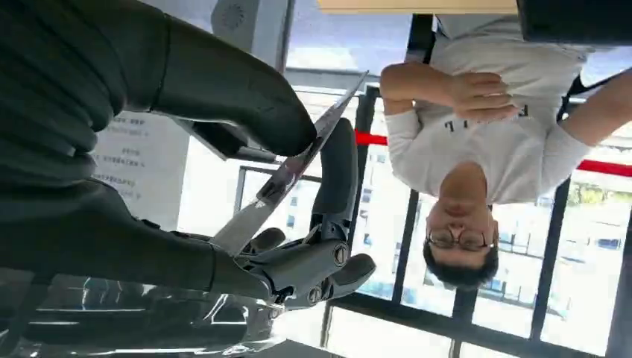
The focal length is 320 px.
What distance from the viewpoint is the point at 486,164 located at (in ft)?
2.525

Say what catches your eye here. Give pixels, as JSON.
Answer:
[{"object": "thin glossy card", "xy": [291, 171]}]
